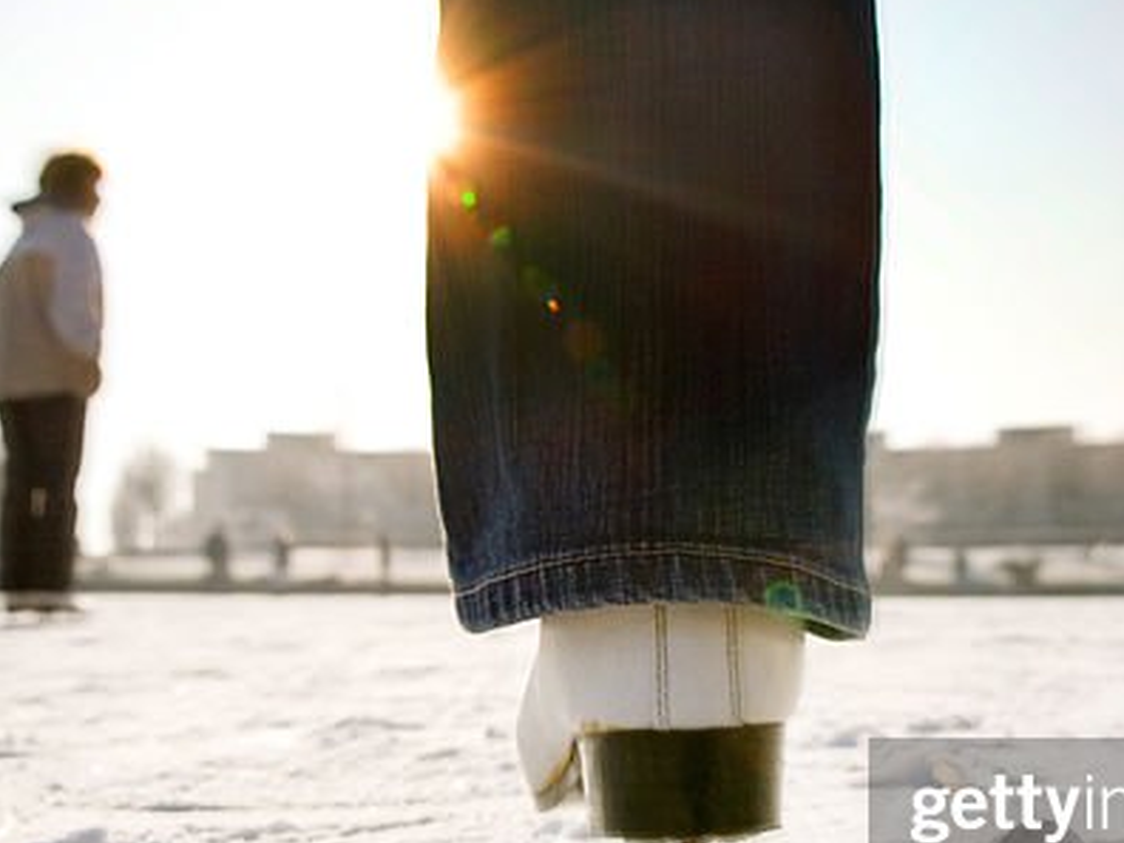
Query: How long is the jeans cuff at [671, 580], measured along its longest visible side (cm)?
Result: 17.6 centimetres
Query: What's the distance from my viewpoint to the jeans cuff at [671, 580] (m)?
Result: 0.589 metres
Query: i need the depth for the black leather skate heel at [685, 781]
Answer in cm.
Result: 58.7 centimetres
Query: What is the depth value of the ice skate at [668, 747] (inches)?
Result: 23.2 inches
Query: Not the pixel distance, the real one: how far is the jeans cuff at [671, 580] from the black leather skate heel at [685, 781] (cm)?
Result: 8.4 centimetres
